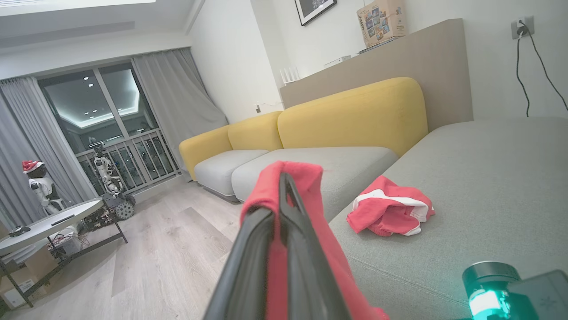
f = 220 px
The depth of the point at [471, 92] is 46 inches.
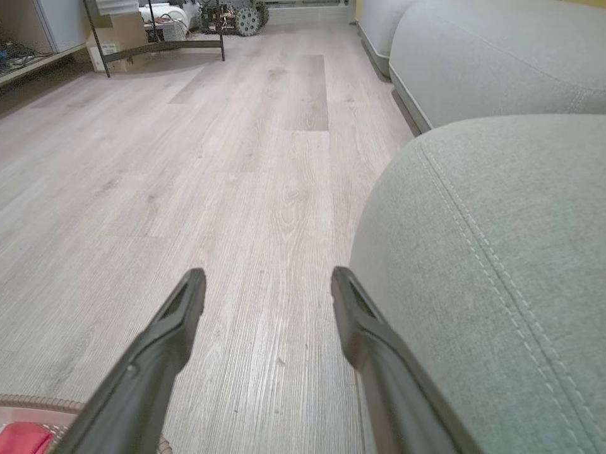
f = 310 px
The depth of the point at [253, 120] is 49 inches.
